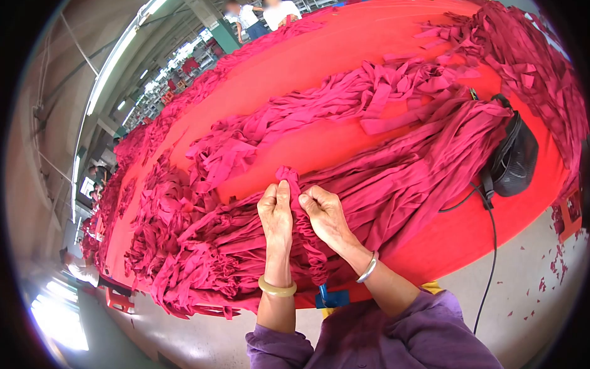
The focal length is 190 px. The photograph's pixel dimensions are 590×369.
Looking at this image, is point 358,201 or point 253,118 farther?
point 253,118

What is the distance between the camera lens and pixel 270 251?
290 mm

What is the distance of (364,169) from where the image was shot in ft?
1.337

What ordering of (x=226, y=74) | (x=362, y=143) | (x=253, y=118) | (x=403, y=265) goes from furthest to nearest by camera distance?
(x=226, y=74), (x=253, y=118), (x=362, y=143), (x=403, y=265)

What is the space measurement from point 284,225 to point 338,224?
8.0 centimetres

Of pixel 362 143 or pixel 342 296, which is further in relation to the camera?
pixel 362 143

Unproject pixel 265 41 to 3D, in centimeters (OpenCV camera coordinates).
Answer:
(-27.3, -124.9, 133.5)

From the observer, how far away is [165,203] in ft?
2.182

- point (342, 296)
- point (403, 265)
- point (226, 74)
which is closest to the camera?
point (403, 265)

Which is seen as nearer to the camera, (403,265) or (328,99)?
(403,265)

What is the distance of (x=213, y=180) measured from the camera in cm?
63.8

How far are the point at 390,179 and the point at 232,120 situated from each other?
694mm

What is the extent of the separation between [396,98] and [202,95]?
1523mm

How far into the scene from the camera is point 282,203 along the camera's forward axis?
29.6 centimetres

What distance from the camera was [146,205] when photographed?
875mm

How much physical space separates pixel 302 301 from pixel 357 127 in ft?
1.538

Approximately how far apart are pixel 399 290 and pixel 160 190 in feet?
3.540

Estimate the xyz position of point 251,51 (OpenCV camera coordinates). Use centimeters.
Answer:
(-40.2, -118.9, 139.8)

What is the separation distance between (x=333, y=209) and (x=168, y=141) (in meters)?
1.647

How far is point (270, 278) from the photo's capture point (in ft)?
0.932

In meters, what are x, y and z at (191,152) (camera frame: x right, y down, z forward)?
(-0.495, -0.149, 0.816)

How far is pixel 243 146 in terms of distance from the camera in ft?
2.088

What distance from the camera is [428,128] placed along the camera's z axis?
0.356 meters
